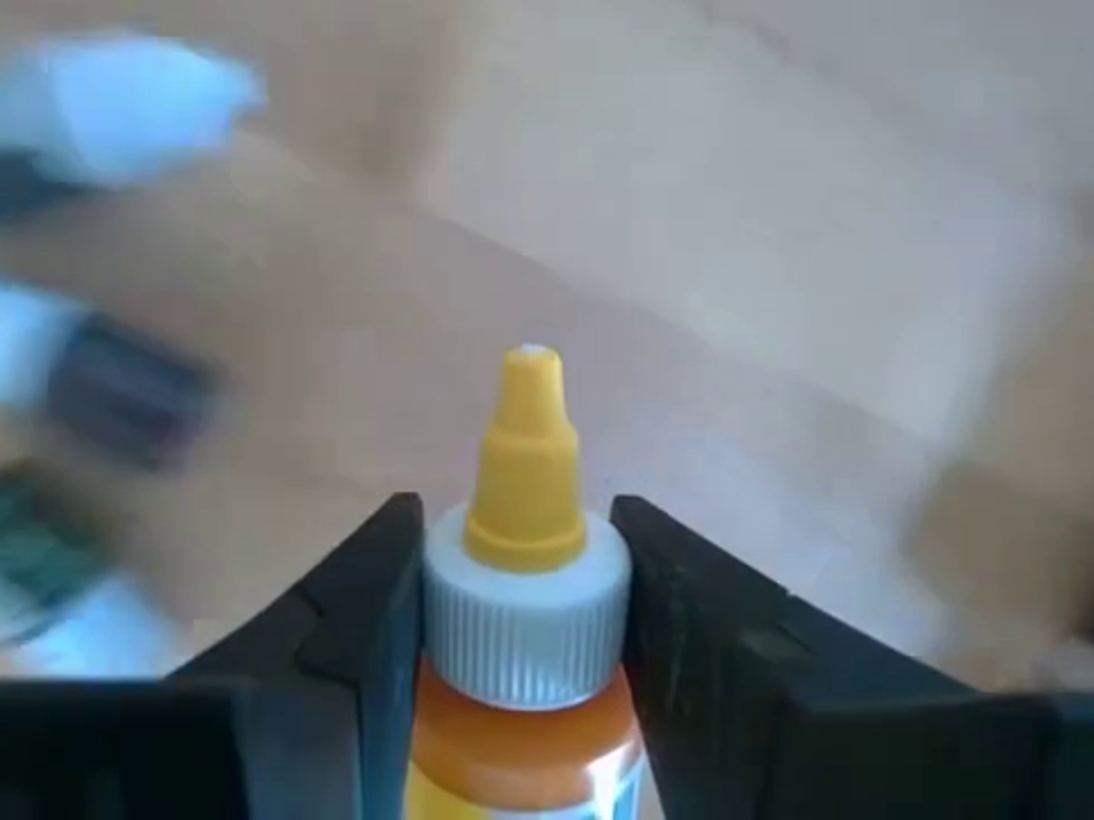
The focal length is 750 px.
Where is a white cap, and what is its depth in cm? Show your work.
Pixel: (527, 559)
Edge pixels: (527, 347), (527, 709)
Apparent span = 709 - 347 = 362 px
Real span ≈ 4.0 cm
Depth = focal length × real span / apparent span = 750 × 4.0 / 362 = 8.3 cm
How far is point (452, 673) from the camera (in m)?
0.085
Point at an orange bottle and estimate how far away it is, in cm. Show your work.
Pixel: (527, 739)
Edge pixels: (425, 583), (627, 583)
Apparent span = 627 - 425 = 202 px
Real span ≈ 2.3 cm
Depth = focal length × real span / apparent span = 750 × 2.3 / 202 = 8.5 cm
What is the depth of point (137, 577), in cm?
13.4
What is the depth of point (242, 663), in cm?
6.1
